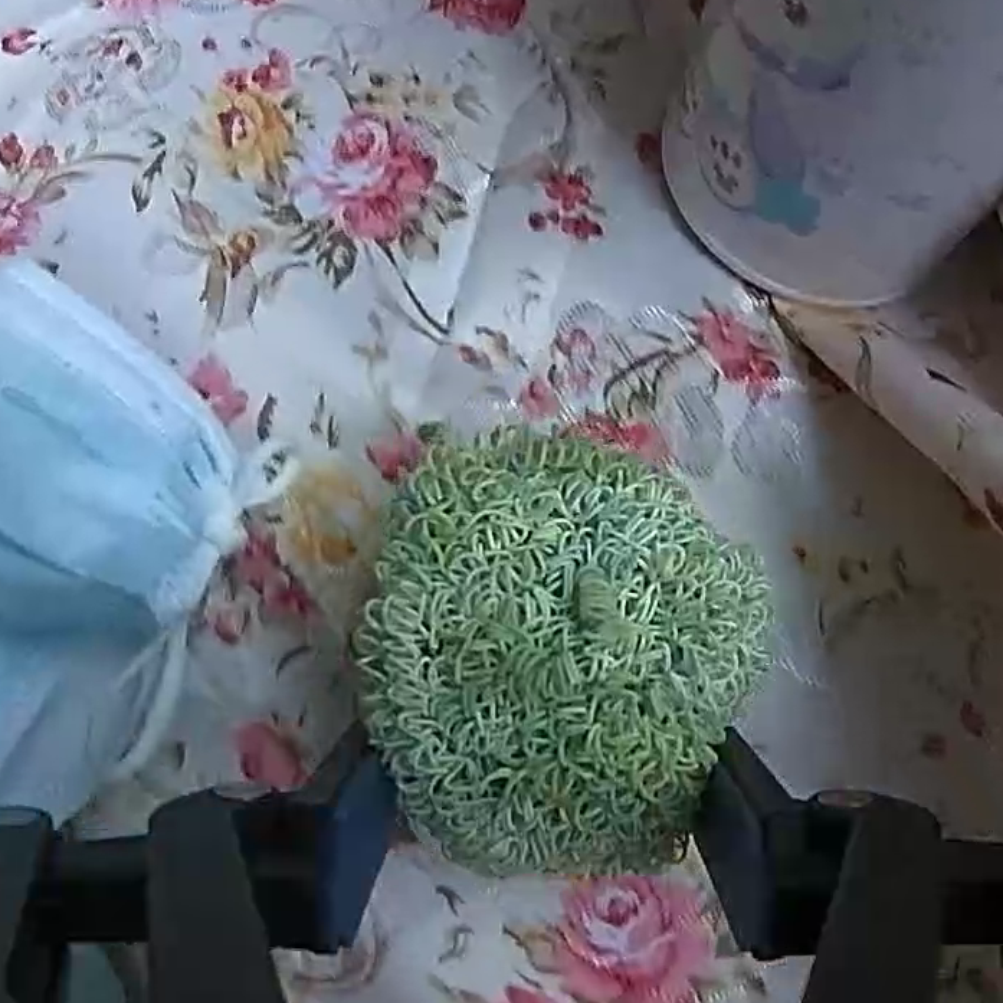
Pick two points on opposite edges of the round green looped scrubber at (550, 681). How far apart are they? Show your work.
Actual span ≈ 5.3 cm
Opposite edges: (494, 873), (620, 448)
Span in pixels = √((620 − 494)² + (873 − 448)²) = 443 px
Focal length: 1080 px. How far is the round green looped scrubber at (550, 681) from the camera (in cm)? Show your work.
Depth = focal length × actual span / span in pixels = 1080 × 5.3 / 443 = 12.9 cm
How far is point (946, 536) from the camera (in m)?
0.177
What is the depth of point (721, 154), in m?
0.180
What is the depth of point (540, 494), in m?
0.125
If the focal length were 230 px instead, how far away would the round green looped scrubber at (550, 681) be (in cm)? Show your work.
Depth = focal length × actual span / span in pixels = 230 × 5.3 / 443 = 2.8 cm
